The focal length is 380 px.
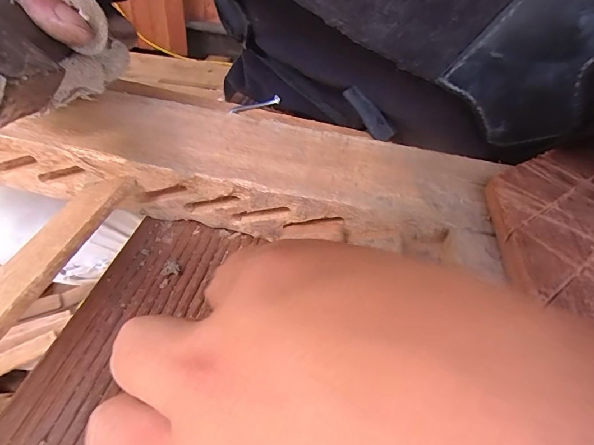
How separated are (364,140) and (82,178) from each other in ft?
0.483

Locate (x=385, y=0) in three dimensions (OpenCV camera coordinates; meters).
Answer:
(0.036, -0.091, 0.154)

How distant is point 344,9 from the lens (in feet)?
0.530

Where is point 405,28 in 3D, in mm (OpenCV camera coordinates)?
(46, -82, 160)

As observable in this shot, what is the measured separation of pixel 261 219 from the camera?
0.619ft

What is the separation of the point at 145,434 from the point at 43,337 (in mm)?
605

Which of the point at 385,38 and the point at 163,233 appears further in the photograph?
the point at 163,233

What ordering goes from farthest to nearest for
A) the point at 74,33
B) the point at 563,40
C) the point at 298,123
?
the point at 298,123 → the point at 74,33 → the point at 563,40

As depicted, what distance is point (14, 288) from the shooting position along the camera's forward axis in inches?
5.37

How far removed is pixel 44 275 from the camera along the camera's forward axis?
14.0 cm

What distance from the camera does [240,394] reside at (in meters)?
0.066

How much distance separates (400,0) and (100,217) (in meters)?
0.154

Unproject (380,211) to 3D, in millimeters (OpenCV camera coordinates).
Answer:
(38, -5, 173)

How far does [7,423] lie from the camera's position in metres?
0.128

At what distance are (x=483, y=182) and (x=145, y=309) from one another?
0.566 feet

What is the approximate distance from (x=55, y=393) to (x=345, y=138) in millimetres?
171

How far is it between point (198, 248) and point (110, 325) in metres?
0.053

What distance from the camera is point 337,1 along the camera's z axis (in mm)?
161

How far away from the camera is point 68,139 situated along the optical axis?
184 millimetres

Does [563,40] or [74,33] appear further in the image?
[74,33]

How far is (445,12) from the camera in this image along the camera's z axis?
0.153 meters

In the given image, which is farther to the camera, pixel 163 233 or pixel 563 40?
pixel 163 233

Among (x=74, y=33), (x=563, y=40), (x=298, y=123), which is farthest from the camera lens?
(x=298, y=123)
